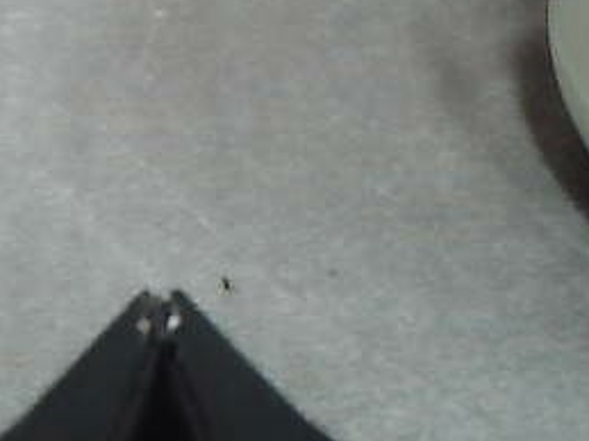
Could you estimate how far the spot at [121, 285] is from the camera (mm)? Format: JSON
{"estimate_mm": 269}
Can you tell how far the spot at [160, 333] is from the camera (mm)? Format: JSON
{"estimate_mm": 116}
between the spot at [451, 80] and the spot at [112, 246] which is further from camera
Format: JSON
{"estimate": "spot at [451, 80]"}
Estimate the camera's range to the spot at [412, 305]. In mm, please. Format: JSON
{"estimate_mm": 272}
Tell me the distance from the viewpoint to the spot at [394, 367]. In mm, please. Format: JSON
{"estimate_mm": 257}
